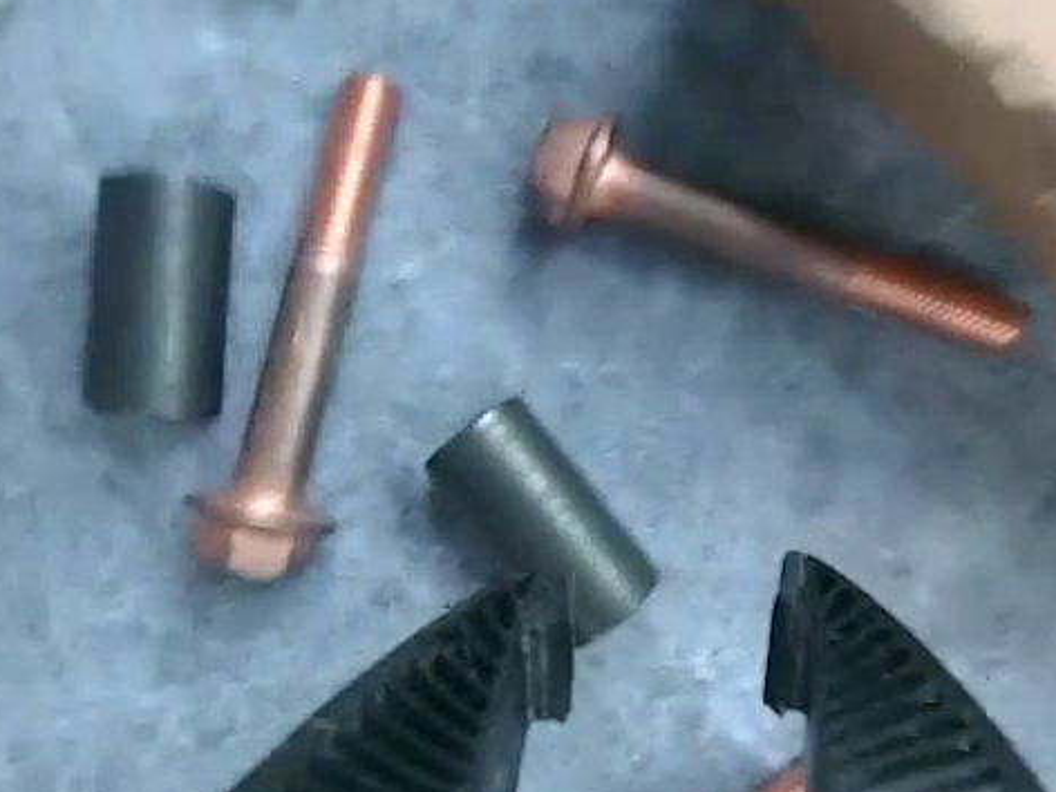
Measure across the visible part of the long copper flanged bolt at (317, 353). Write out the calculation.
Physical size ≈ 6.1 cm
Edges: (235, 576), (384, 175)
Apparent size = sqrt((384 - 235)^2 + (576 - 175)^2) = 428 px
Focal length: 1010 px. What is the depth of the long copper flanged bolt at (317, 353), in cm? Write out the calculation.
Distance = focal length * physical size / apparent size = 1010 * 6.1 / 428 = 14.4 cm
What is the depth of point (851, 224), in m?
0.153
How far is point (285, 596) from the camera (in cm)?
15.2
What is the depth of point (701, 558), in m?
0.153
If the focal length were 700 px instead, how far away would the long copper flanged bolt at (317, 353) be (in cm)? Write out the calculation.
Distance = focal length * physical size / apparent size = 700 * 6.1 / 428 = 10.0 cm
